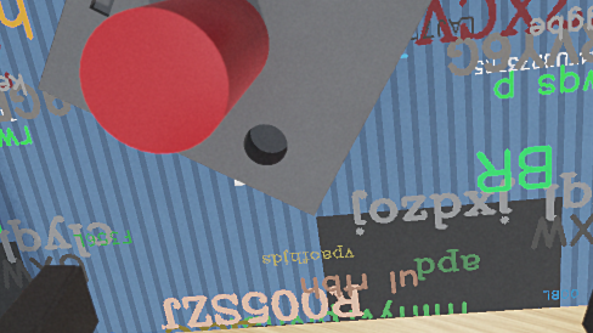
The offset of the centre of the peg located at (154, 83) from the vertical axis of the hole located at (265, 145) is 4.2 cm.
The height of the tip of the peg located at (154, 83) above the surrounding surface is 6.2 cm.
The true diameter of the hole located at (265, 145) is 1.7 cm.
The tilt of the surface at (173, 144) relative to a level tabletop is 0°.
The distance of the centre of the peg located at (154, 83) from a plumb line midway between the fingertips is 6.2 cm.
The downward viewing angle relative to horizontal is 66°.
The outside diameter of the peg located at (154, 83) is 3.7 cm.
